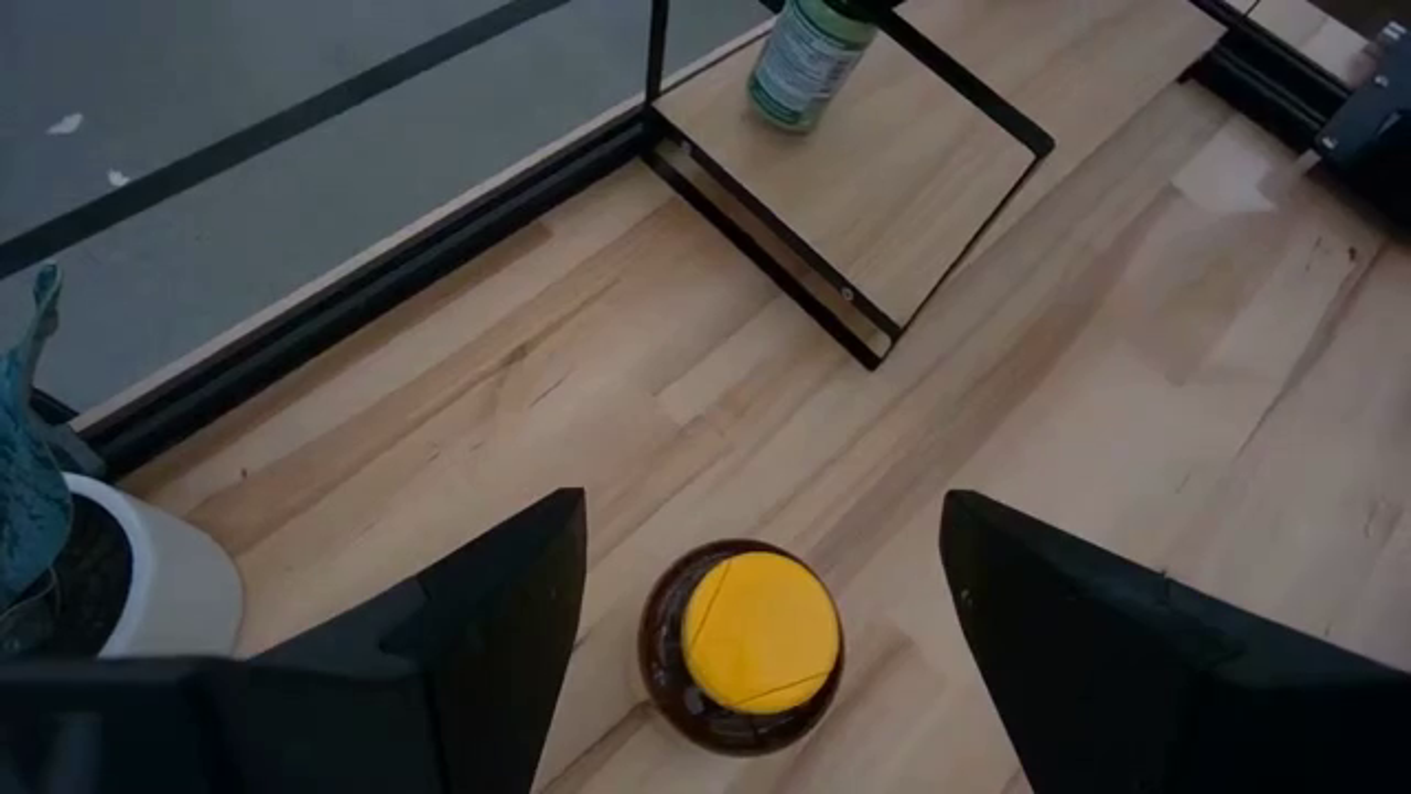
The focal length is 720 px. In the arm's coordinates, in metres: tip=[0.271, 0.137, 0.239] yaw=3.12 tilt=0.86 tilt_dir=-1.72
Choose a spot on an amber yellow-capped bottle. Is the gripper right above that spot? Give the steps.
Amber yellow-capped bottle: pixel (741, 647)
Where the gripper would land: (689, 655)
Gap right in the image ≈ 0.015 m
Gap up in the image ≈ 0.002 m
Image right, in the arm's axes = (cos(yaw), sin(yaw)) = (cos(3.12), sin(3.12)) = (-1.000, 0.022)
Image up, in the arm's axes = (-sin(yaw), cos(yaw)) = (-0.022, -1.000)
Move = gap right · image right + gap up · image up = 0.015 · (-1.000, 0.022) + 0.002 · (-0.022, -1.000) = (-0.015, -0.002) m
Target = tip + move = (0.271, 0.137) + (-0.015, -0.002) = (0.256, 0.135) m
Length of the move = √((-0.015)² + (-0.002)²) = 0.015 m
Lined up (within 0.02 m)? 0.015 < 0.02, so yes
